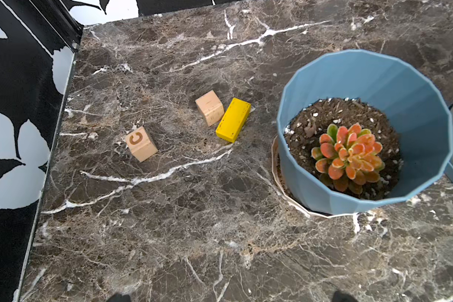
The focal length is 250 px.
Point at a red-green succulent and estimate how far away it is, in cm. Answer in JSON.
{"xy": [346, 156], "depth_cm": 22.7}
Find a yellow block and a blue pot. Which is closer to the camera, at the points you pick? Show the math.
Yellow block: pixel (233, 121), depth ~ 35.1 cm
Blue pot: pixel (371, 76), depth ~ 24.5 cm
Compare the depths: 24.5 < 35.1
Answer: blue pot
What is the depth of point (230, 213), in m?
0.318
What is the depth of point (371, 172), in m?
0.224
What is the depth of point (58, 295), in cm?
30.7
